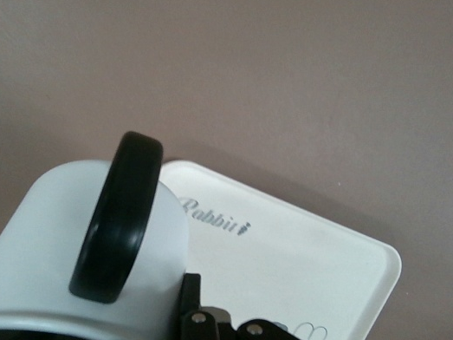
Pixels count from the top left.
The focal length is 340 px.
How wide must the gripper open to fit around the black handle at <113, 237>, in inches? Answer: 0.6 inches
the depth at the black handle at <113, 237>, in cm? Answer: 9.3 centimetres
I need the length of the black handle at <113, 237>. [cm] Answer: 5.5 centimetres
